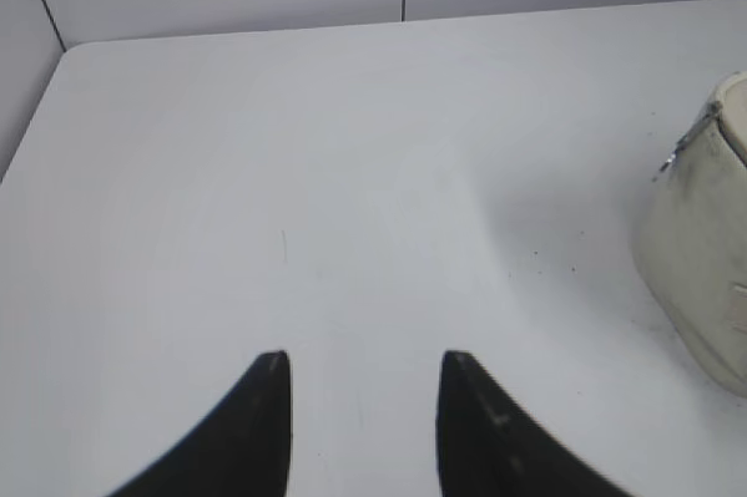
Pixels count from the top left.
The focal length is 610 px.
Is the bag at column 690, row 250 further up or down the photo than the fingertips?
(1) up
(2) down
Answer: 1
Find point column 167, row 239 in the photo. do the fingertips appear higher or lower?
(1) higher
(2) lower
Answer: 2
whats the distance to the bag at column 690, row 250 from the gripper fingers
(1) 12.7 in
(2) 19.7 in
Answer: 1
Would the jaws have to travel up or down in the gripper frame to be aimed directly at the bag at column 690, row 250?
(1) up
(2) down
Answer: 2
